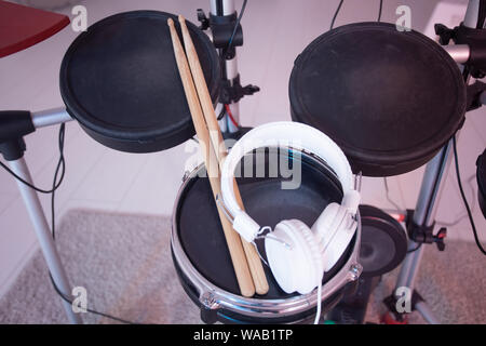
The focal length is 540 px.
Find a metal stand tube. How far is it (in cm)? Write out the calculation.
Location: (43, 236)
Edge pixels: (15, 160), (76, 322)
Size in pixels = sqrt((76 - 15)^2 + (322 - 160)^2) = 173 px
True size: about 32.3 cm
Distance from the camera = focal length * true size / size in pixels = 540 * 32.3 / 173 = 100.8 cm
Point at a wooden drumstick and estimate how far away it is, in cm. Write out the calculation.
Location: (211, 165)
Edge pixels: (170, 18), (250, 295)
Size in pixels = sqrt((250 - 170)^2 + (295 - 18)^2) = 288 px
True size: about 36.5 cm
Distance from the camera = focal length * true size / size in pixels = 540 * 36.5 / 288 = 68.4 cm
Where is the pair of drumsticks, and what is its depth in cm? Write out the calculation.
Location: (215, 158)
Edge pixels: (172, 20), (252, 294)
Size in pixels = sqrt((252 - 172)^2 + (294 - 20)^2) = 285 px
True size: about 37.5 cm
Distance from the camera = focal length * true size / size in pixels = 540 * 37.5 / 285 = 71.1 cm
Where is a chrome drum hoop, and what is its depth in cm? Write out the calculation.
Location: (257, 304)
Edge pixels: (175, 258), (354, 280)
Size in pixels = sqrt((354 - 175)^2 + (280 - 258)^2) = 180 px
True size: about 21.5 cm
Distance from the camera = focal length * true size / size in pixels = 540 * 21.5 / 180 = 64.5 cm
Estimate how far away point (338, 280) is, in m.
0.647
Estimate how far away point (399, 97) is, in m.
0.725
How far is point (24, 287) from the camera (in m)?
1.321
